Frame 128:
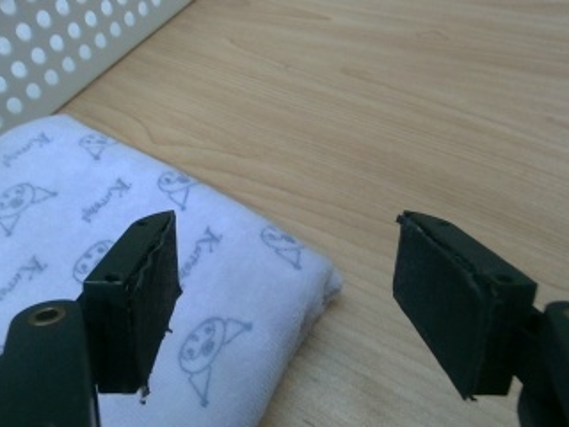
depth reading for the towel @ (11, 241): 15.7 centimetres
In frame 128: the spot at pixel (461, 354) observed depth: 7.6 centimetres
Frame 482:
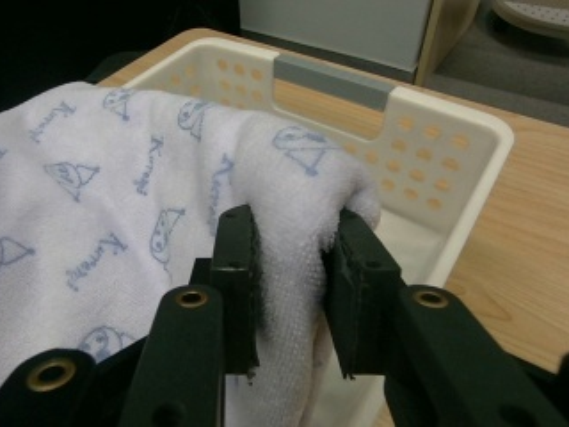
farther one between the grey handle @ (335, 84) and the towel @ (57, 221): The grey handle
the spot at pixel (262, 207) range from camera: 9.4 centimetres
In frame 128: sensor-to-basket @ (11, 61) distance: 20.8 centimetres
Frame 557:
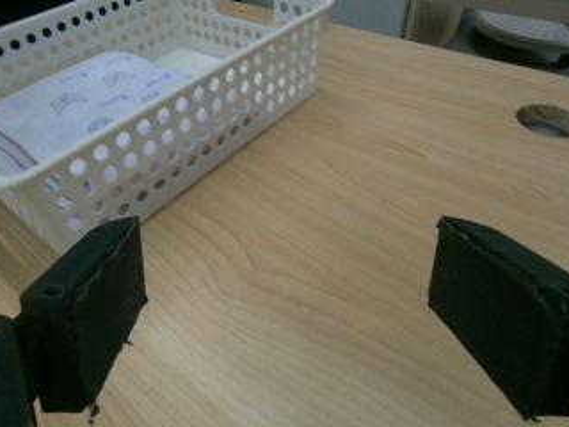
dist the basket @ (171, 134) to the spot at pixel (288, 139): 11.3 centimetres
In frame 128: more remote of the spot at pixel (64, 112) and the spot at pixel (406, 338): The spot at pixel (64, 112)
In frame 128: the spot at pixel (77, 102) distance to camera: 25.4 centimetres
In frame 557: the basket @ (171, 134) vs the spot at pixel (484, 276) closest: The spot at pixel (484, 276)
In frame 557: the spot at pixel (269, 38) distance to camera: 27.0 centimetres
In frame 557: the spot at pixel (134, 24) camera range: 39.1 centimetres
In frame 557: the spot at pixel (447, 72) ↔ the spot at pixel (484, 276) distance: 37.0 centimetres
